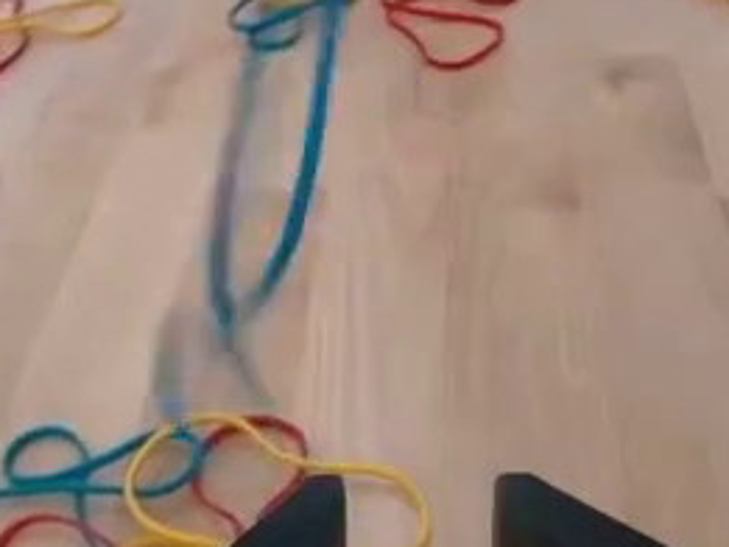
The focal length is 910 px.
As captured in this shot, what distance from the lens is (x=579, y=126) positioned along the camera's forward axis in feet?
1.193

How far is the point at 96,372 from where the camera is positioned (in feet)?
0.960

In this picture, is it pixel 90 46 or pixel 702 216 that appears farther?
pixel 90 46

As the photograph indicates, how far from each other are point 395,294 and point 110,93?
20.1 centimetres

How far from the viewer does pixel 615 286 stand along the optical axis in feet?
0.968

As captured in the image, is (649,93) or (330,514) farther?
(649,93)

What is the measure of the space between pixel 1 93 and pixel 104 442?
243 millimetres

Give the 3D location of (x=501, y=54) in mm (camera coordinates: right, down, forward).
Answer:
(59, -95, 411)

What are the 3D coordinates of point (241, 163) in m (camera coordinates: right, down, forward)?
(-0.050, -0.044, 0.374)

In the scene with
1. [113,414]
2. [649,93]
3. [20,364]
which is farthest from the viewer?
[649,93]

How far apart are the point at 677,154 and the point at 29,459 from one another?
0.251 metres

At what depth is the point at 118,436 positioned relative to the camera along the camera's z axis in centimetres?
27.1

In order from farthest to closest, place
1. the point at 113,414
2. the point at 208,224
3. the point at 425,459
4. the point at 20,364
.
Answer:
the point at 208,224, the point at 20,364, the point at 113,414, the point at 425,459

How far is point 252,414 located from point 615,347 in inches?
4.39

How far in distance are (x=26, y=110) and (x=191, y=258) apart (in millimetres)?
153

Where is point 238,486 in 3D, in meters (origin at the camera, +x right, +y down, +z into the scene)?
(-0.036, 0.061, 0.251)

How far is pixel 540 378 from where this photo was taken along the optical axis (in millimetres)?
270

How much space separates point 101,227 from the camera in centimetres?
35.3

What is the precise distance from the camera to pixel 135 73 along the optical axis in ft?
1.443

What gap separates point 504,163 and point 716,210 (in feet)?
0.258

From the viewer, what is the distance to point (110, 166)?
38.4cm

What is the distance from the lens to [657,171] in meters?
0.336

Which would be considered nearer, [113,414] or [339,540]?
[339,540]
